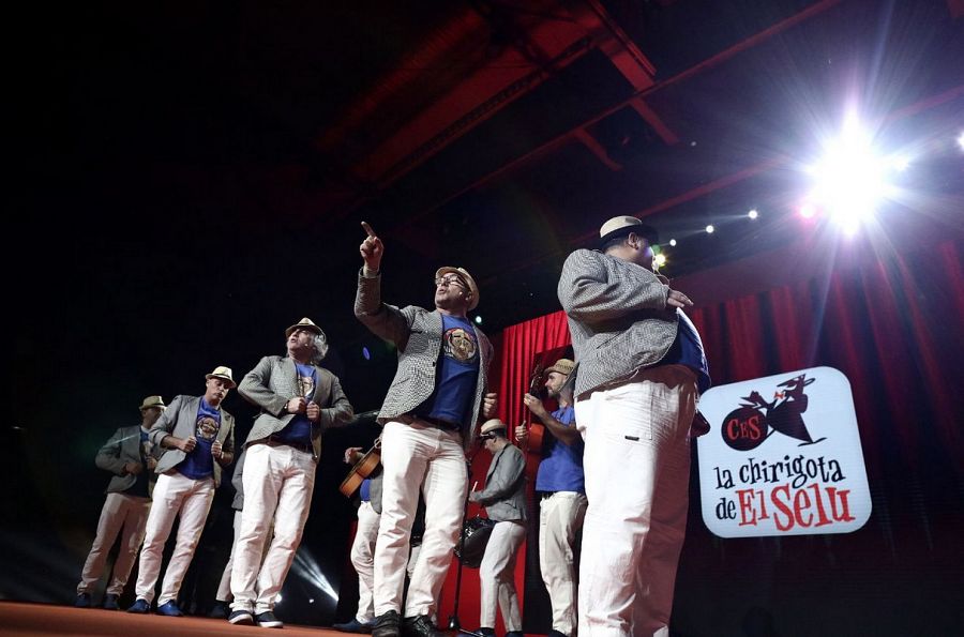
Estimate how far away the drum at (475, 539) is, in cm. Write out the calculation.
Edges: (482, 517), (464, 565)
True size: about 37.6 cm
Apparent size = sqrt((482 - 464)^2 + (565 - 517)^2) = 51 px
Focal length: about 640 px
Depth = focal length * true size / apparent size = 640 * 37.6 / 51 = 471.8 cm
